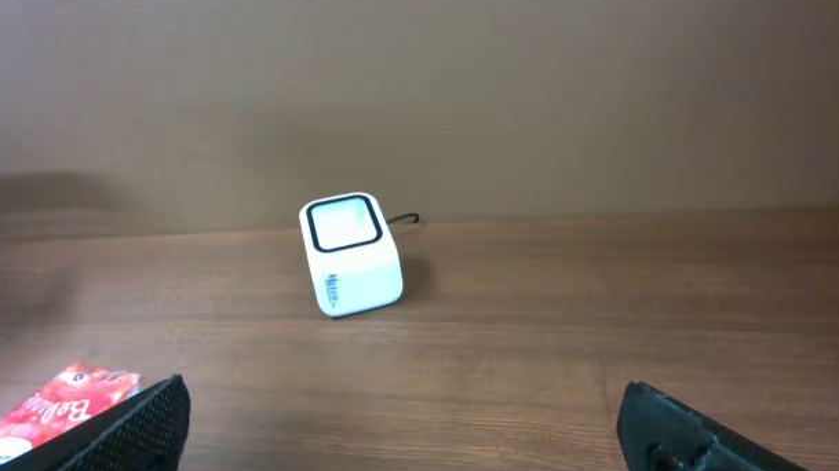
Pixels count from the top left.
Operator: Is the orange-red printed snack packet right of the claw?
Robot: no
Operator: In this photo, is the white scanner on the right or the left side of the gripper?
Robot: left
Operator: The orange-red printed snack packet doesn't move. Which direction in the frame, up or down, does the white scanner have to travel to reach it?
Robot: down
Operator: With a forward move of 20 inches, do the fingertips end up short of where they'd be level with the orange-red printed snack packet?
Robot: no
